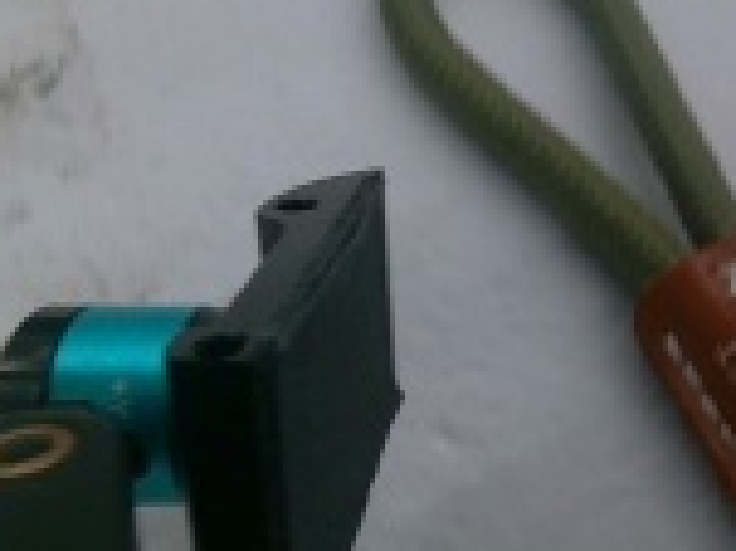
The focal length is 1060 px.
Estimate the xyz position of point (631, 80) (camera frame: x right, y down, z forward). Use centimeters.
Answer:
(3.4, -2.5, 13.0)

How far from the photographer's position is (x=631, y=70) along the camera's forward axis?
13.1 cm

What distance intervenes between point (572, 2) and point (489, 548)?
7.4 centimetres

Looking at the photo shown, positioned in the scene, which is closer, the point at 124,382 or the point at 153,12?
the point at 124,382

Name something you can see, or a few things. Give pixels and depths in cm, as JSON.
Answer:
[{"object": "keychain strap", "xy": [689, 299], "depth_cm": 11.0}]

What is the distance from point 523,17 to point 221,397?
0.286ft

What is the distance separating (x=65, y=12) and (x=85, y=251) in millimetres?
36

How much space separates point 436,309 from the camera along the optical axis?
0.124 m

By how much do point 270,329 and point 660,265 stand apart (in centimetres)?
5.8

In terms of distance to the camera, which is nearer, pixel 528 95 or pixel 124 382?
pixel 124 382

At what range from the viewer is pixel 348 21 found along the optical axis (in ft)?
0.471

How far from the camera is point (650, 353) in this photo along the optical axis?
11.4cm

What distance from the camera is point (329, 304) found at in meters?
0.083

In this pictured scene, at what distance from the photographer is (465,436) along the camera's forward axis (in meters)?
0.117

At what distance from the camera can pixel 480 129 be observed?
0.131 meters

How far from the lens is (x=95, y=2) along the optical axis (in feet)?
0.485

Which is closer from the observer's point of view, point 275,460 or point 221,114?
point 275,460

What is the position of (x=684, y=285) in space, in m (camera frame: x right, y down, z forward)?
(0.034, 0.001, 0.110)
